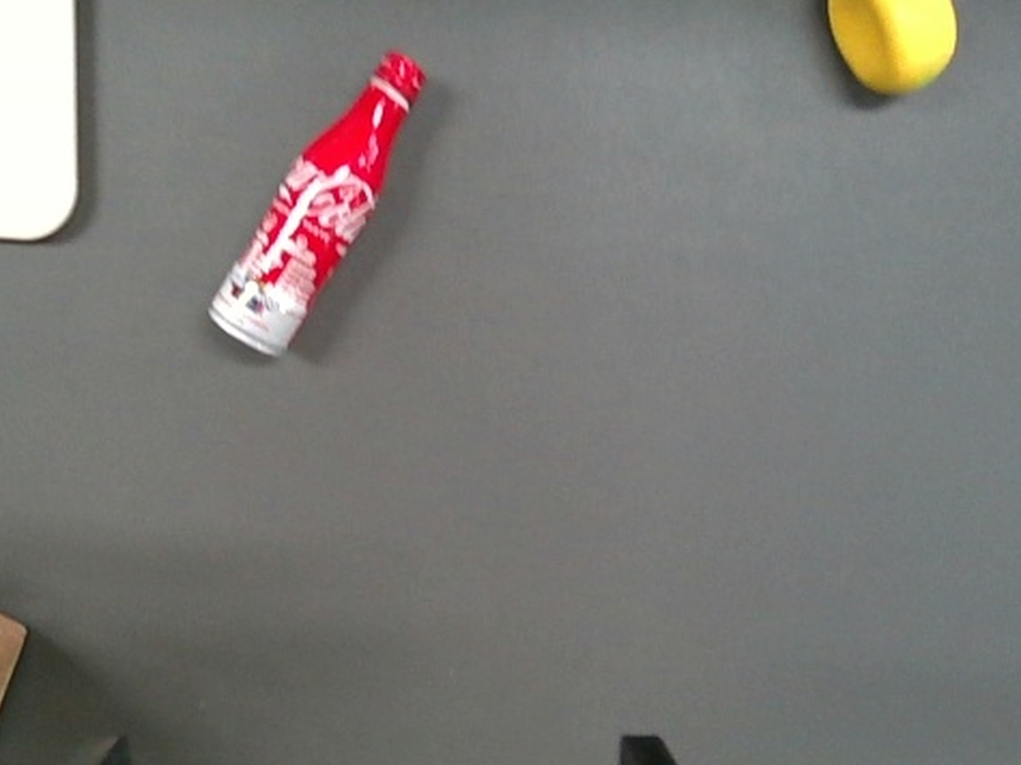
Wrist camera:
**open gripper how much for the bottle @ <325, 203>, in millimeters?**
51 mm

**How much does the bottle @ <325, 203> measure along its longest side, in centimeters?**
18.7 cm

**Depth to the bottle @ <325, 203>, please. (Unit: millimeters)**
469 mm

